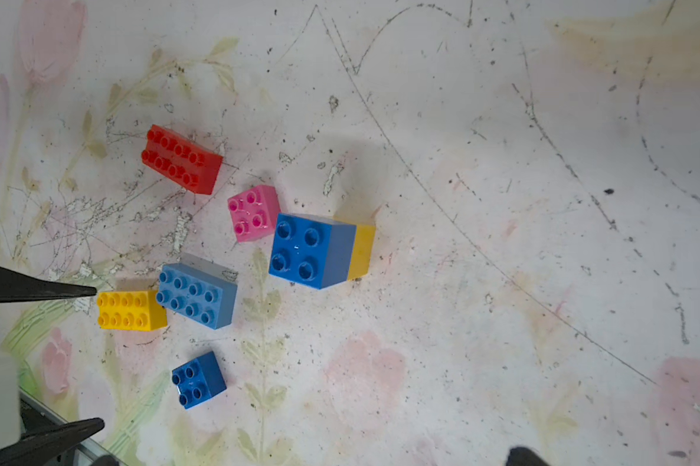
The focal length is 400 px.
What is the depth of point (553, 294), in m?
0.22
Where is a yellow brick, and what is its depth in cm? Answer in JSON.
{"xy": [366, 231], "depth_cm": 25.1}
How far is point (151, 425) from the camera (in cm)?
36.6
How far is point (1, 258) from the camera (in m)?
0.46
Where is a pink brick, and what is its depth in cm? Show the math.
Position in the image: (252, 206)
Opposite edges: (231, 219), (278, 207)
Span in the image = √((278 - 231)² + (219 - 207)²) = 49 px
True span ≈ 3.7 cm
Depth = focal length × true span / span in the image = 400 × 3.7 / 49 = 30.2 cm
